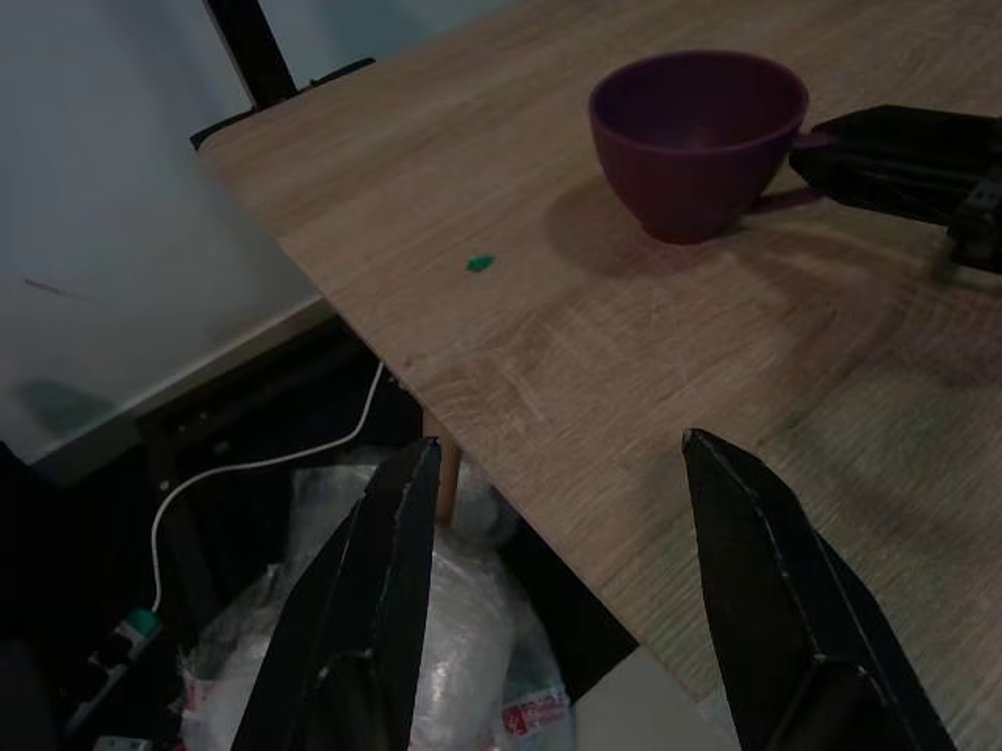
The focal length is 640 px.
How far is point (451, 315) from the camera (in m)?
0.319
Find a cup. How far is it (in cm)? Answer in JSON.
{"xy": [697, 135], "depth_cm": 34.2}
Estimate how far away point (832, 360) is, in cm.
26.2
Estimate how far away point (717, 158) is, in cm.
27.2
